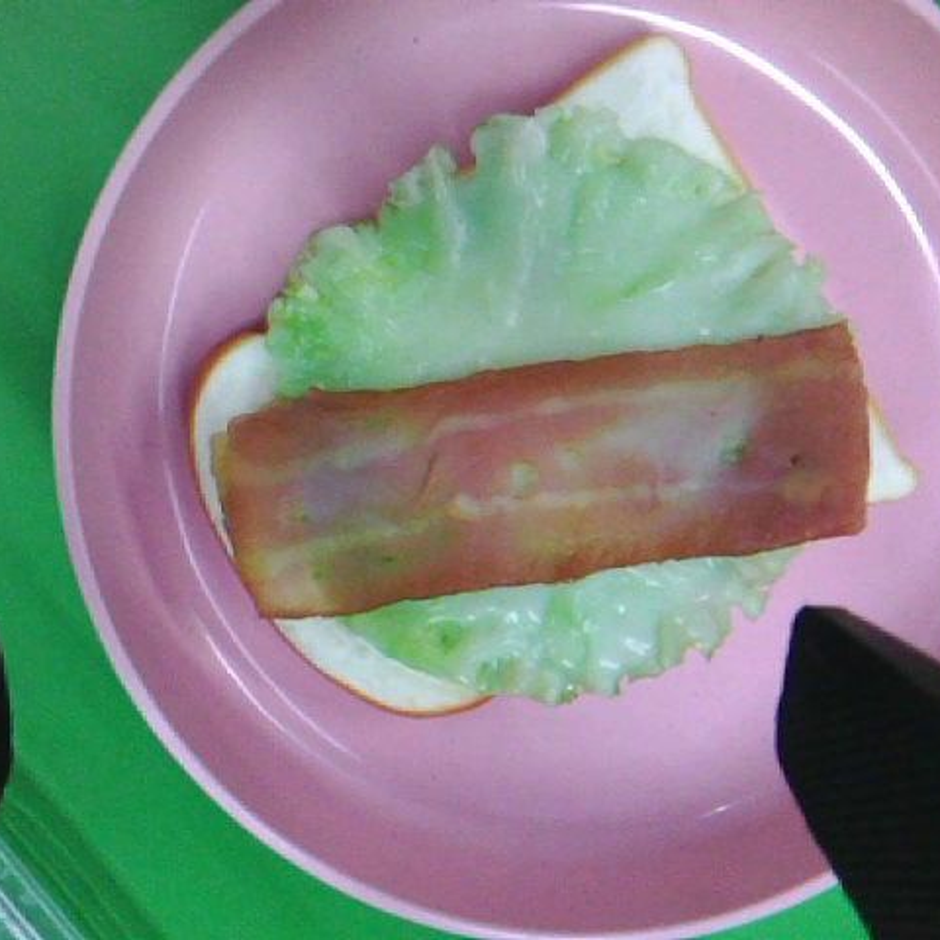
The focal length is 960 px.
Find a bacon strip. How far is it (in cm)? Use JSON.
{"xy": [555, 470], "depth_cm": 18.0}
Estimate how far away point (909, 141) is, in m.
0.203
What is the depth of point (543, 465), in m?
0.180
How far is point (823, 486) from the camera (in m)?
0.182
